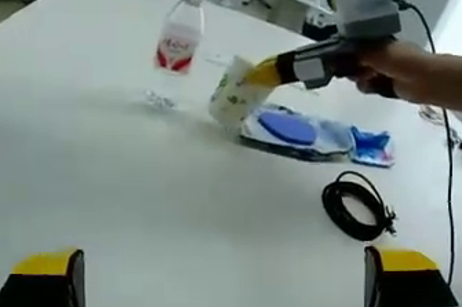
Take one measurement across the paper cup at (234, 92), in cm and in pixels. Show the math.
True size ≈ 5.8 cm
Edges: (219, 82), (258, 108)
Apparent size = √((258 - 219)² + (108 - 82)²) = 47 px
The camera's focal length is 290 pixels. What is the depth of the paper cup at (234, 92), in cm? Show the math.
Depth = focal length × true size / apparent size = 290 × 5.8 / 47 = 35.8 cm
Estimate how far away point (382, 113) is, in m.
0.779
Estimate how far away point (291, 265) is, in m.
0.266
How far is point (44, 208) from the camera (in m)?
0.221
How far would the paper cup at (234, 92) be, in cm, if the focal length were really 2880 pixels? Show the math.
Depth = focal length × true size / apparent size = 2880 × 5.8 / 47 = 355.4 cm
